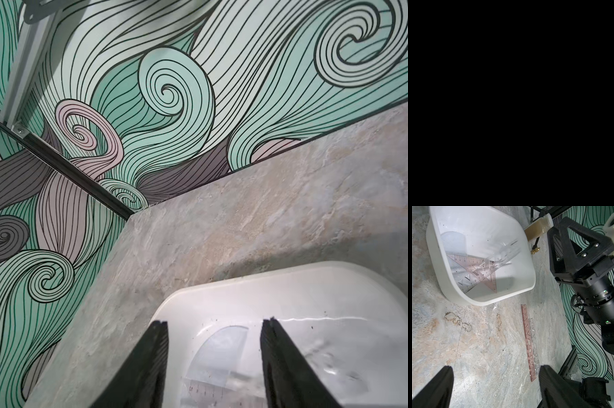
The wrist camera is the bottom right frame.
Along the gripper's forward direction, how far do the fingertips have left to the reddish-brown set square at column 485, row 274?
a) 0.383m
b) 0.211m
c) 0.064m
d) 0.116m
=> b) 0.211m
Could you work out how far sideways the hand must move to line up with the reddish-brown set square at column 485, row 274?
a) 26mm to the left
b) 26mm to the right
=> a) 26mm to the left
